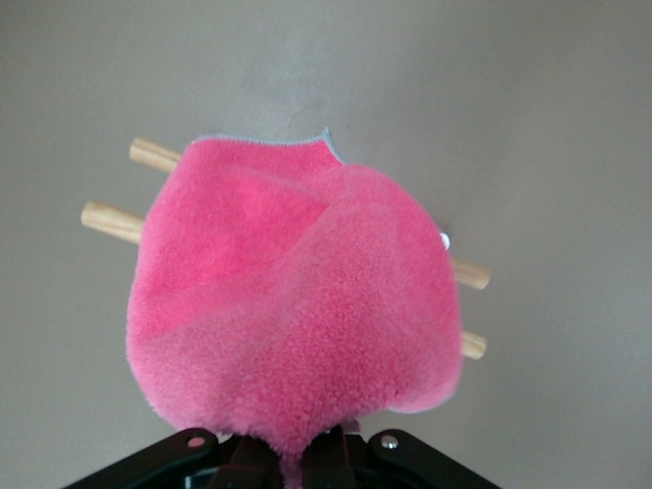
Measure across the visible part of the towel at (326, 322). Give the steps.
Real size ≈ 12.9 cm
Edges: (142, 227), (454, 388)
Size in the image = √((454 - 142)² + (388 - 227)²) = 351 px
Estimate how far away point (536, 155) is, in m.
0.346
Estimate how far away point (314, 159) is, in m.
0.180
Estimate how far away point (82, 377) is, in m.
0.348
